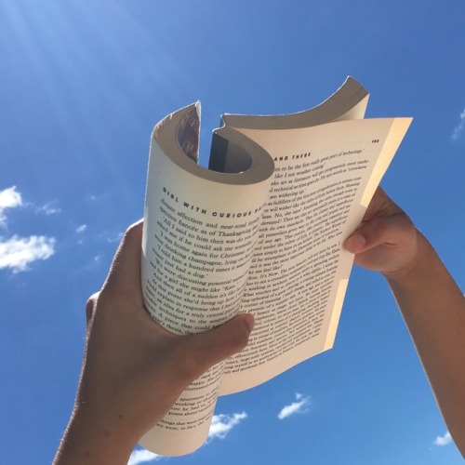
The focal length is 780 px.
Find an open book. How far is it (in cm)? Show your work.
Position in the image: (258, 239)
Opposite edges: (157, 451), (350, 77)
Size in the image = sqrt((350 - 157)^2 + (451 - 77)^2) = 421 px
Real size ≈ 24.0 cm
Depth = focal length * real size / size in the image = 780 * 24.0 / 421 = 44.5 cm
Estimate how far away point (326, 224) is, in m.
0.501
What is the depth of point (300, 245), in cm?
48.7
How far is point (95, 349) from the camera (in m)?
0.421
